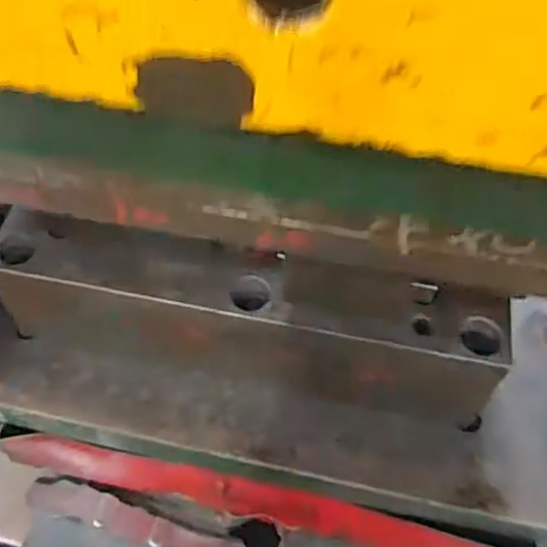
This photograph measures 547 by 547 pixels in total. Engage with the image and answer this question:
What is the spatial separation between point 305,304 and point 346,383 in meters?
0.075

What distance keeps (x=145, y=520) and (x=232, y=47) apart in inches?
19.35

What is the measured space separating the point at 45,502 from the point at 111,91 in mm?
475

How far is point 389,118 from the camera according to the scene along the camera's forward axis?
0.645ft

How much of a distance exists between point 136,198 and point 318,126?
0.126 meters

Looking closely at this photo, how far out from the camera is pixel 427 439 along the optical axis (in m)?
0.523

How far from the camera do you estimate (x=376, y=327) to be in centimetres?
46.8

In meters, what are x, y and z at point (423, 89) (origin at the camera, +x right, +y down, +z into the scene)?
(0.041, -0.051, 0.185)

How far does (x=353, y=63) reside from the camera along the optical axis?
0.182 metres

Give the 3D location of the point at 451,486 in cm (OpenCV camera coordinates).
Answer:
(13.2, 16.0, 51.7)

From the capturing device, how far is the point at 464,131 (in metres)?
0.195

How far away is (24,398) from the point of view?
0.535 metres

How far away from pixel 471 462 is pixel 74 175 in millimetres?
376

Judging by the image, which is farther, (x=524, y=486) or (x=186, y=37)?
(x=524, y=486)

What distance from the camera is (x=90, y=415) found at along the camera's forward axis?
52.5cm

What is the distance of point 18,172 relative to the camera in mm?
302

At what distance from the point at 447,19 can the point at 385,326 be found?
0.317 metres

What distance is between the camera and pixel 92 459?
1.862ft

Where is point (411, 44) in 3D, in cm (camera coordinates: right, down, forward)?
(3.5, -6.0, 17.4)
